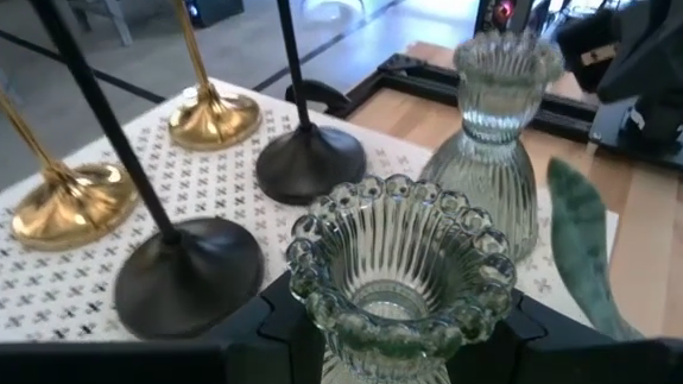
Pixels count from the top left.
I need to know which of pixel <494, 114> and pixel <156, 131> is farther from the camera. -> Pixel <156, 131>.
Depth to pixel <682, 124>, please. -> 0.444 m.
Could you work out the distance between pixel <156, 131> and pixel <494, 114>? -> 0.241 m.
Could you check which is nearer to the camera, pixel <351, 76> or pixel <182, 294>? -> Pixel <182, 294>.
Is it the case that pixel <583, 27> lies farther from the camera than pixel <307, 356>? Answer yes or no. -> Yes.
